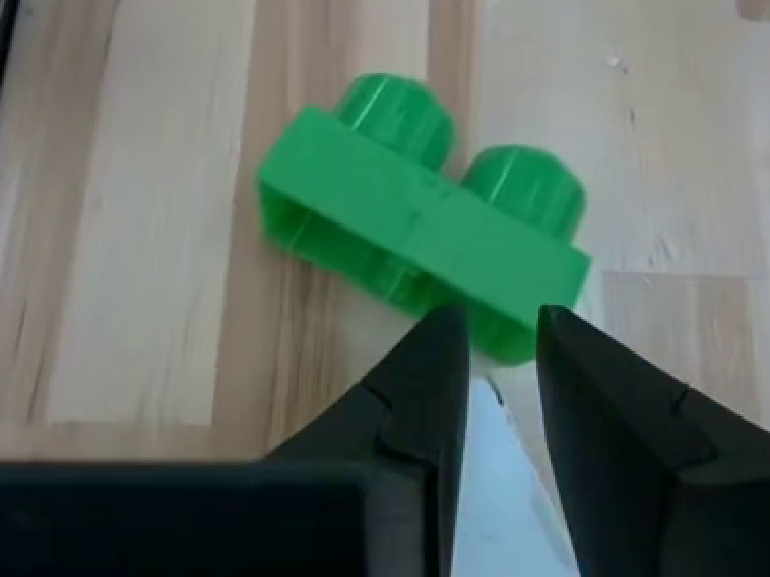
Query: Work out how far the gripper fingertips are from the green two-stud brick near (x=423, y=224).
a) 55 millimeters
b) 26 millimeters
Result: b) 26 millimeters
